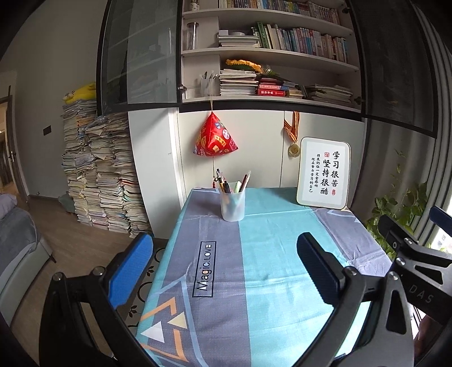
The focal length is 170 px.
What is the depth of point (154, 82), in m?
0.537
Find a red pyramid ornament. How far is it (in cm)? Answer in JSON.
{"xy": [214, 142], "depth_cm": 67.7}
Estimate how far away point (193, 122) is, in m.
0.786
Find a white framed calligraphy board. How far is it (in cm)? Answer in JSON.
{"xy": [324, 177], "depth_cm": 52.8}
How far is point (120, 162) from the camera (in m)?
0.911
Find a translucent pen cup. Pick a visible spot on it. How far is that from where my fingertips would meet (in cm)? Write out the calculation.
Where the fingertips would meet: at (226, 229), depth ≈ 13.1 cm
Translucent pen cup: at (233, 203), depth ≈ 47.2 cm
Forward = object depth - fingertip depth = 47.2 - 13.1 = 34.1 cm
Right of the fingertips ≈ 1.7 cm
Down from the fingertips ≈ 1.6 cm
Total distance = √(forward² + right² + down²) = √(34.1² + 1.7² + 1.6²) = 34.2 cm
